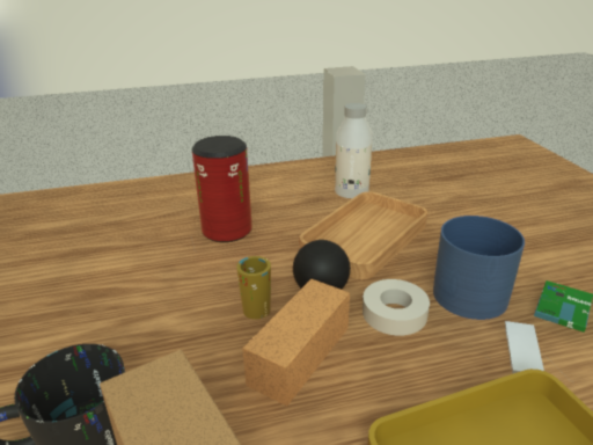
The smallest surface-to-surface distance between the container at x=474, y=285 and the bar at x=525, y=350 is 1.2 cm.
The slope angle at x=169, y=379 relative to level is 0°.
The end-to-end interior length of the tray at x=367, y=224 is 15.8 cm.
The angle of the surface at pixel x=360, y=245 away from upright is 90°.
